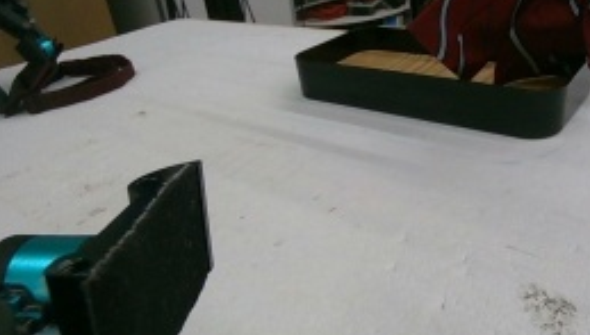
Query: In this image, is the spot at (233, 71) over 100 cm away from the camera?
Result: nope
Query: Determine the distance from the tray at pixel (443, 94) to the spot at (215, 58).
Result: roughly 29.5 cm
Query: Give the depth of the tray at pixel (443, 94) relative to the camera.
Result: roughly 29.3 cm
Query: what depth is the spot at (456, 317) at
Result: roughly 16.8 cm
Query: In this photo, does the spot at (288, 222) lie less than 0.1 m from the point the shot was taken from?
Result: nope
